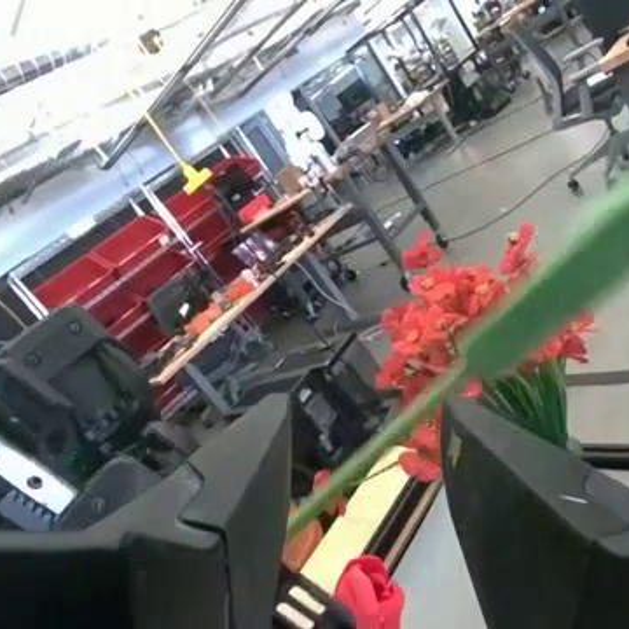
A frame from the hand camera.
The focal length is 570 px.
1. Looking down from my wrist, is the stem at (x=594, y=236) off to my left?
Nope.
